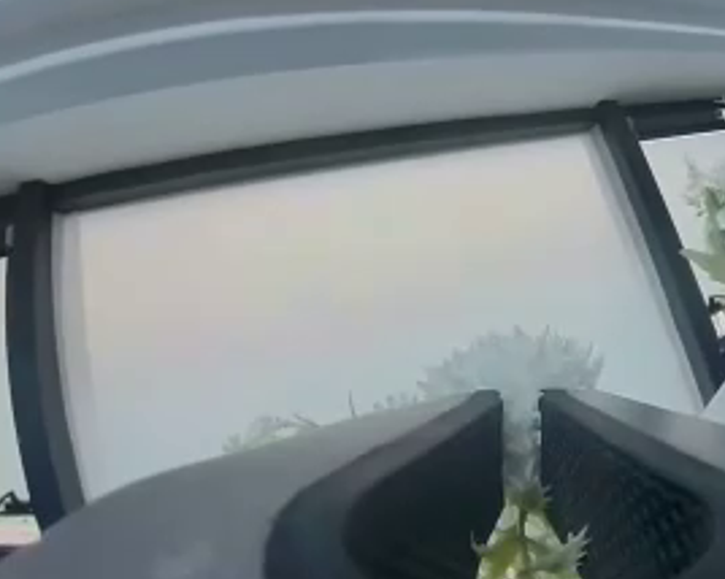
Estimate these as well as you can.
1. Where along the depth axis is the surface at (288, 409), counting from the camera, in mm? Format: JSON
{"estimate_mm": 962}
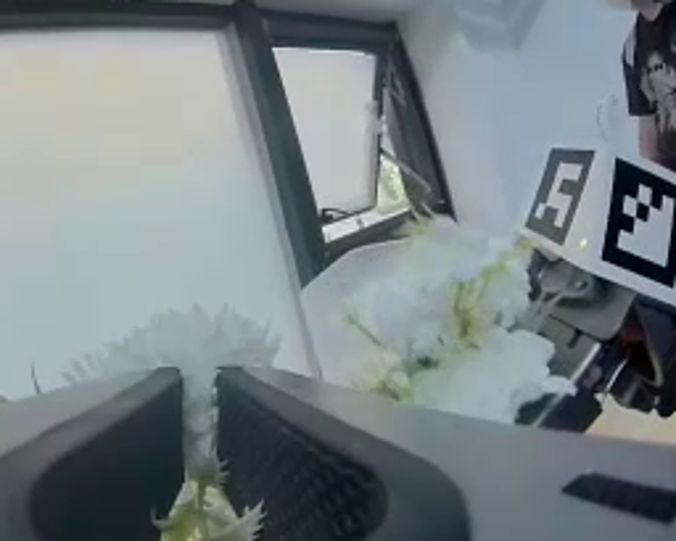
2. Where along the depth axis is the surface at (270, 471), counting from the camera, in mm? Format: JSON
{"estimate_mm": 93}
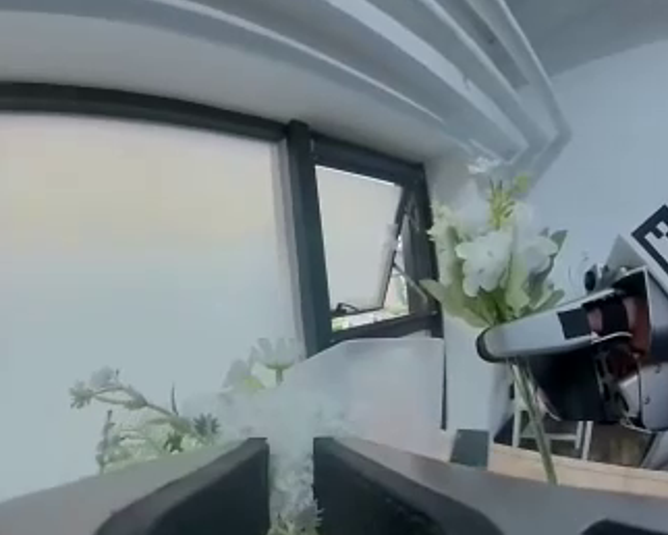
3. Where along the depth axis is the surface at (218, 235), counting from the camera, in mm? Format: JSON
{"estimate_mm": 933}
